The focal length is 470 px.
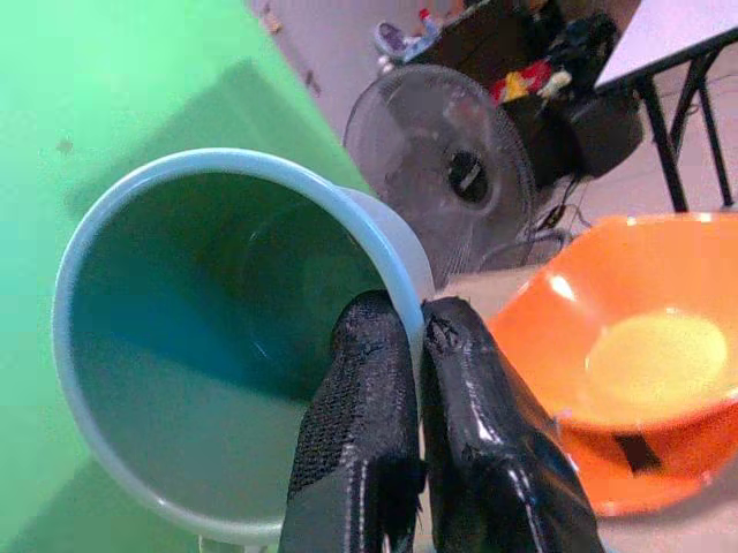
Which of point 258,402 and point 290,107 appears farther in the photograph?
point 290,107

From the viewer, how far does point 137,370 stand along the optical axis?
0.358ft

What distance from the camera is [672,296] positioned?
33.9 centimetres

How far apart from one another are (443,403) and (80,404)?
0.07 meters

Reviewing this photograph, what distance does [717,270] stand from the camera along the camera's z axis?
1.034 feet

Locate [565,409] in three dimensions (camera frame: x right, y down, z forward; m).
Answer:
(0.124, 0.086, 0.302)

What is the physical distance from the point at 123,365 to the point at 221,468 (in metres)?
0.03

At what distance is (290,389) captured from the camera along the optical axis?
15.0 cm

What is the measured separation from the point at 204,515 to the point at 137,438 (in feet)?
0.07

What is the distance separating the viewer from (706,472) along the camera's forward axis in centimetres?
25.7

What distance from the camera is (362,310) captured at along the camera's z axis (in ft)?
0.27

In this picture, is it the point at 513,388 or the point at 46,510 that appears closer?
the point at 513,388

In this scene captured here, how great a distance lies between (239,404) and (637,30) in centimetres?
111.0

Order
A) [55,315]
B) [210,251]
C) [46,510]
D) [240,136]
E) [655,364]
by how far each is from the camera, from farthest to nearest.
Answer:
[240,136]
[655,364]
[46,510]
[210,251]
[55,315]

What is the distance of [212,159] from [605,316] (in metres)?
0.35

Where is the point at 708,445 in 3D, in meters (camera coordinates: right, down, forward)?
(0.192, 0.097, 0.268)

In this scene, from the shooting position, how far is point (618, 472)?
0.29 meters

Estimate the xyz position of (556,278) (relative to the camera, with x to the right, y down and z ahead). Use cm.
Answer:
(14.9, 0.1, 38.0)

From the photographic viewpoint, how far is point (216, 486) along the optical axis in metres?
0.10

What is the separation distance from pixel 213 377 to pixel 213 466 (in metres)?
0.03

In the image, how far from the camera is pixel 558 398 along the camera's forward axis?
318 mm

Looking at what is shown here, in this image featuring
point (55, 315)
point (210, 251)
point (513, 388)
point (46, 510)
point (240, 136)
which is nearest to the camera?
point (513, 388)

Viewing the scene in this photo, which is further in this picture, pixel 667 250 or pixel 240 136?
pixel 240 136
